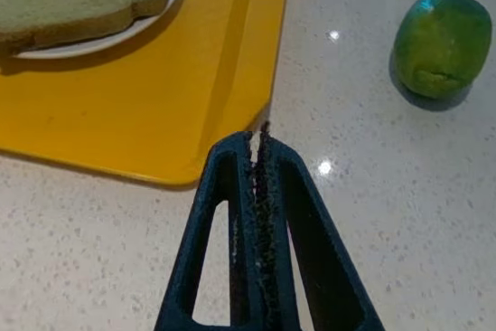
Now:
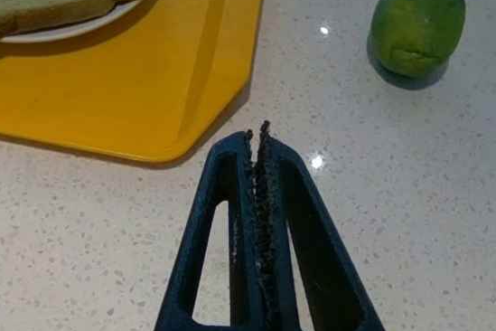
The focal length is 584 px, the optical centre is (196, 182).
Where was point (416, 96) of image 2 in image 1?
[439, 118]
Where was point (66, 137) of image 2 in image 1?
[83, 157]
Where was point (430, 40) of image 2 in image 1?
[456, 62]
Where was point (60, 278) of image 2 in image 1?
[76, 303]
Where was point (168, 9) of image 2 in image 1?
[187, 25]
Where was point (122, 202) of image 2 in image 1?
[139, 224]
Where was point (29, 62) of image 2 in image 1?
[45, 78]
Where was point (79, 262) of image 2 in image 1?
[95, 287]
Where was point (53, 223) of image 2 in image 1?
[69, 246]
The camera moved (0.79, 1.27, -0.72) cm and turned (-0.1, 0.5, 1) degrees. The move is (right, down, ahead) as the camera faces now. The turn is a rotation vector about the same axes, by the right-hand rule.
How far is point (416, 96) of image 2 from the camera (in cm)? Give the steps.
In image 1: (439, 118)
Lens distortion: small
Corrected for the turn = (439, 118) rotated by (0.1, -0.5, -1) degrees = (432, 113)
Disparity in y = 113 − 96 = 17 px
Pixels from centre = 113 − 182 = -69 px
Depth = (focal length × move down − pixels from centre × move ahead) ÷ disparity = (584 × 1.27 − (-69) × (-0.72)) ÷ 17 = (741.68 − 49.68) ÷ 17 = 692 ÷ 17 = 40.7 cm
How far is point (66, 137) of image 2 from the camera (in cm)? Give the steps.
In image 1: (83, 157)
Lens distortion: small
Corrected for the turn = (83, 157) rotated by (0.1, -0.5, -1) degrees = (77, 158)
Disparity in y = 158 − 137 = 21 px
Pixels from centre = 158 − 182 = -24 px
Depth = (focal length × move down − pixels from centre × move ahead) ÷ disparity = (584 × 1.27 − (-24) × (-0.72)) ÷ 21 = (741.68 − 17.28) ÷ 21 = 724.4 ÷ 21 = 34.5 cm
